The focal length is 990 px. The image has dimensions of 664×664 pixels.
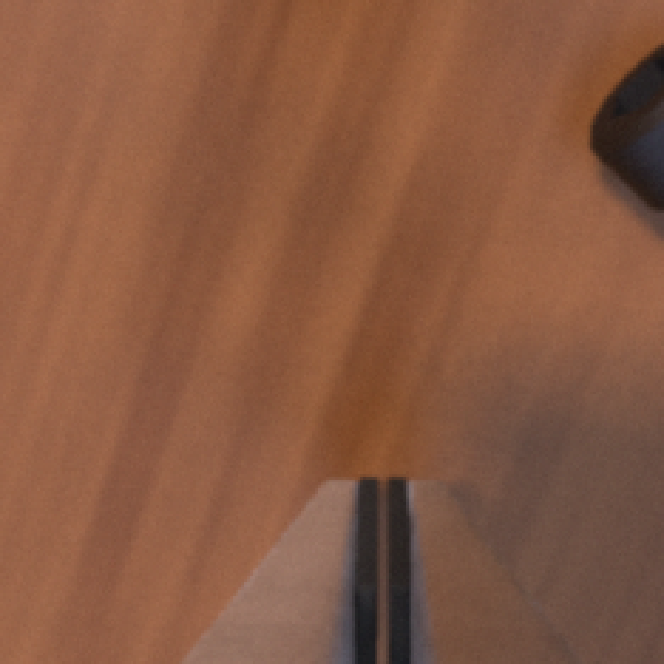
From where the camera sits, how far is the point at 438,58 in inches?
4.27

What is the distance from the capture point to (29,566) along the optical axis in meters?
0.13

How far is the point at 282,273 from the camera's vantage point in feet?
0.39

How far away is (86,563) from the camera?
0.430ft

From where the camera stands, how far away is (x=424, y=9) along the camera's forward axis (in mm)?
107
